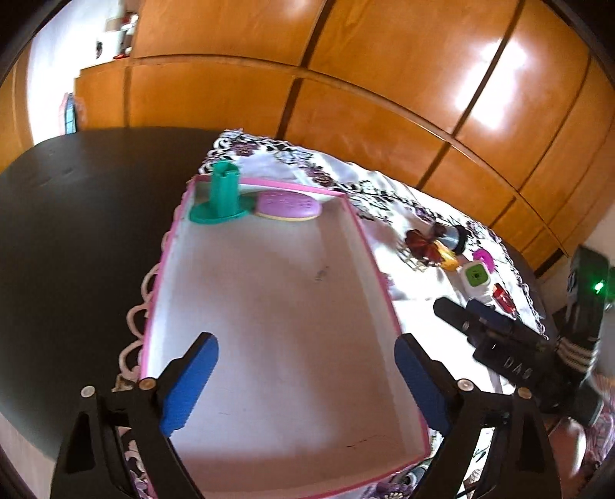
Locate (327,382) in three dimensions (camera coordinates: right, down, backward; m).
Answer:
(0.017, 0.089, -0.168)

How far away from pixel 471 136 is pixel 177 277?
26.74 inches

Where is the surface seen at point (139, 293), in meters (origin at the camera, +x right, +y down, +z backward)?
(-0.144, 0.022, -0.166)

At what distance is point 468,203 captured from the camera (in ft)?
1.93

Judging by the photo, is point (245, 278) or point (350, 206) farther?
point (350, 206)

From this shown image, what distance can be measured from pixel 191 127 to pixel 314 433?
0.57 m

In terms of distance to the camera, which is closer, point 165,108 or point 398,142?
point 165,108

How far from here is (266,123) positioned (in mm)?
428

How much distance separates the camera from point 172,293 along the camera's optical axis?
173 millimetres

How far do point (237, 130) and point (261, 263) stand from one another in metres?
0.37

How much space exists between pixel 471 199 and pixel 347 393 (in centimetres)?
70.7

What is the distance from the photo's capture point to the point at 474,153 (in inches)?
18.02

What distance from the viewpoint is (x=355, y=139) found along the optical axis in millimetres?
463

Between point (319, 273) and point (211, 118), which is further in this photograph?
point (211, 118)

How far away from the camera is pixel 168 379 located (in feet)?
0.23

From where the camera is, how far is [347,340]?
196 millimetres

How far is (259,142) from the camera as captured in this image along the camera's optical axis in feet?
1.29

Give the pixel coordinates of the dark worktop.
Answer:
(77,230)

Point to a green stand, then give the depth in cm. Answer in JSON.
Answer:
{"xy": [221, 196], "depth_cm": 21.8}
